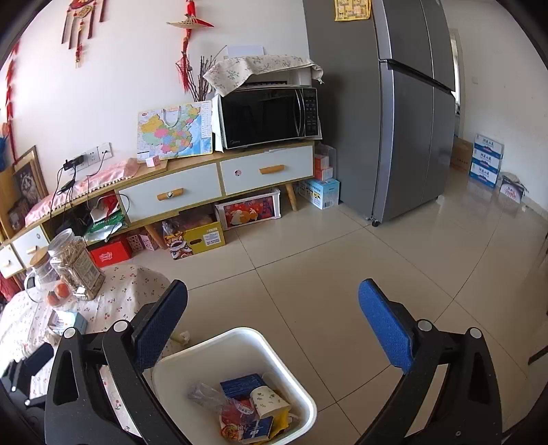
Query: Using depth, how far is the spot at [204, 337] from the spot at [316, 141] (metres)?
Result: 1.057 m
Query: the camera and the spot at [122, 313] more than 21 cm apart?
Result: Yes
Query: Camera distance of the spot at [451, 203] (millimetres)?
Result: 1140 mm
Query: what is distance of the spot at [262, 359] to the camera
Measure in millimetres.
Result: 363 mm
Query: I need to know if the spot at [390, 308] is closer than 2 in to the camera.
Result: No
